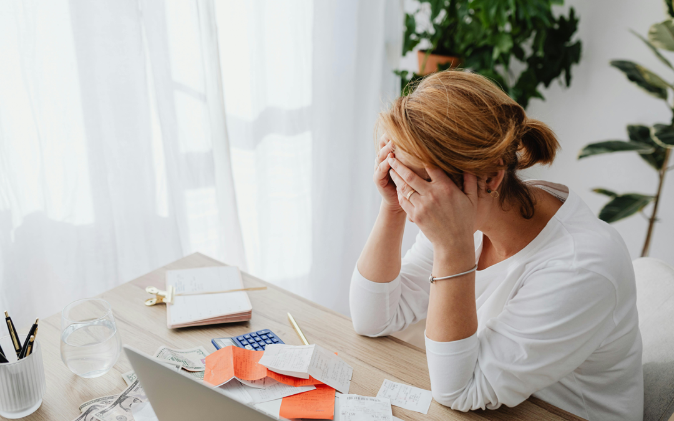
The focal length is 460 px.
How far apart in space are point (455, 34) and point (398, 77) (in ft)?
1.42

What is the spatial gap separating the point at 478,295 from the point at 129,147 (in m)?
1.14

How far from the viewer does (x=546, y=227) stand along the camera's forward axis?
94 cm

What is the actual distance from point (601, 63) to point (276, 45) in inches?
63.7

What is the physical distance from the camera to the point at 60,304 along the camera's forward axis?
1408 millimetres

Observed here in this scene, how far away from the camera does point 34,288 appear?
1.34 metres

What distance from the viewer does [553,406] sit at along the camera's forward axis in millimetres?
874

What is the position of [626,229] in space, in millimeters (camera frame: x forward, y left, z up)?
(2418, -1524, -98)

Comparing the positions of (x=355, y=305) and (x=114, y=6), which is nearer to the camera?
(x=355, y=305)

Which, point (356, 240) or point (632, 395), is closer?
point (632, 395)

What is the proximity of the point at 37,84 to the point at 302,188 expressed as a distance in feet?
3.74

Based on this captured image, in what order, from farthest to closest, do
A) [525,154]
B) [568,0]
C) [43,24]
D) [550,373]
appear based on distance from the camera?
[568,0] > [43,24] > [525,154] > [550,373]

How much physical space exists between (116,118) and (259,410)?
1164mm

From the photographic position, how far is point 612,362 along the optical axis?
35.8 inches

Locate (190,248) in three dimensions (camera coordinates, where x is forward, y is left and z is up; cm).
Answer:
(176, 56, -15)

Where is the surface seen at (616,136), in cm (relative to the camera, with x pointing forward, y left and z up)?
(232, -141, 37)

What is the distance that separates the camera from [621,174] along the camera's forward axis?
2.37m

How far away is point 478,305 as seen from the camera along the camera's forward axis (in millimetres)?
1109

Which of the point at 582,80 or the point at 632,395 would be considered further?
the point at 582,80

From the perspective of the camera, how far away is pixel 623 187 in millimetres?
2373

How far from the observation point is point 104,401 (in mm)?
811

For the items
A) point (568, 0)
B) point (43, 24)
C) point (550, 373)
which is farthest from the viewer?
point (568, 0)

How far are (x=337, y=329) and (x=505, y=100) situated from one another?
62 centimetres
